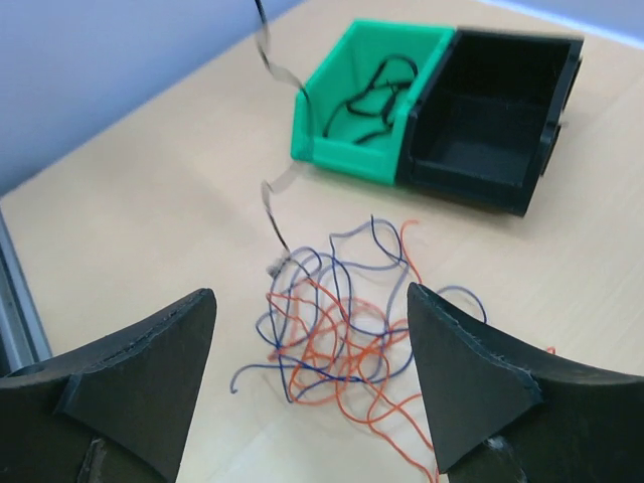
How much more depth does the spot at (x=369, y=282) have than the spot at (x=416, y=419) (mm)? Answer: ~69 mm
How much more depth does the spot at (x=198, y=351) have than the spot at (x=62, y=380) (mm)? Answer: ~63 mm
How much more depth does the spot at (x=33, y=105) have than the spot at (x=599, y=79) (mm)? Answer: ~122 mm
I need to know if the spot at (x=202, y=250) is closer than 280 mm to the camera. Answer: No
